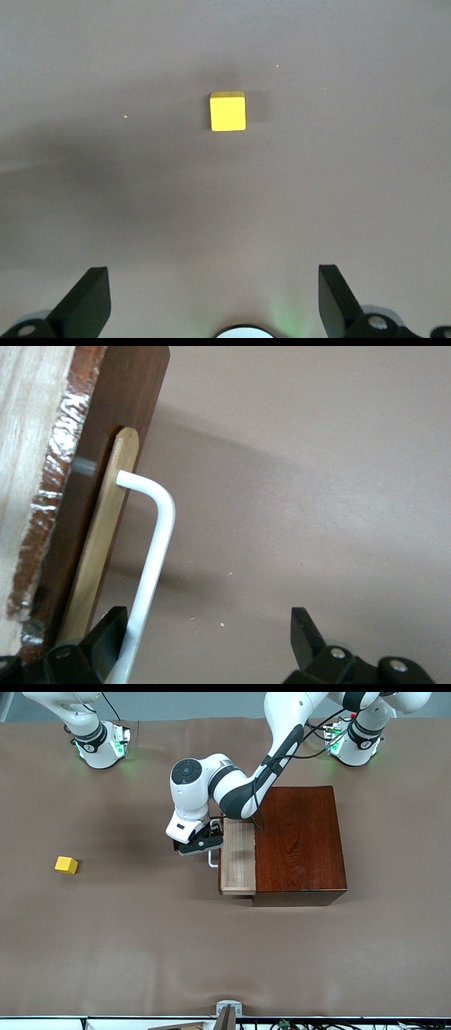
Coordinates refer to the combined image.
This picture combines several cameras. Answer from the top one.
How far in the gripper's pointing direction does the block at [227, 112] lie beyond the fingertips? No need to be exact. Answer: Roughly 35cm.
